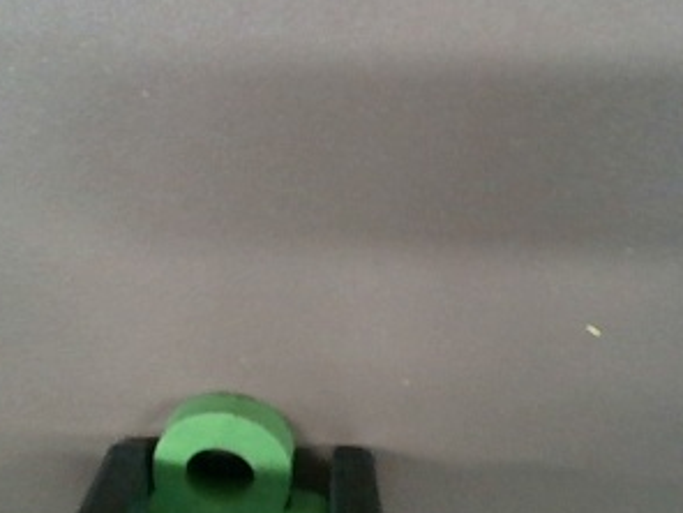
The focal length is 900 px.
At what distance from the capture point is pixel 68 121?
0.474ft

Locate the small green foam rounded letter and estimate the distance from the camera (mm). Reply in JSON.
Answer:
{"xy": [229, 477], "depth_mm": 159}

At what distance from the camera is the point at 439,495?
162 millimetres

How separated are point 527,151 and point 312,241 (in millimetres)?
38

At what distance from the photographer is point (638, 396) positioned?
6.19 inches

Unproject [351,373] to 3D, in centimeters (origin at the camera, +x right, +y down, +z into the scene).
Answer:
(0.2, 2.0, 15.6)

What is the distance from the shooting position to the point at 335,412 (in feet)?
0.519

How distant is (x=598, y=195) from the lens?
0.148m

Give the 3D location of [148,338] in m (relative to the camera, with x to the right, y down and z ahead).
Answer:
(-0.033, 0.014, 0.155)

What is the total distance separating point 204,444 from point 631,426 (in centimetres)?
7.3

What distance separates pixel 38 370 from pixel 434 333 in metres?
0.069

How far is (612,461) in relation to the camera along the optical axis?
161mm

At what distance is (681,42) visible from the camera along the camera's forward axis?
5.55 inches

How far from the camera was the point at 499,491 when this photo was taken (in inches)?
6.38
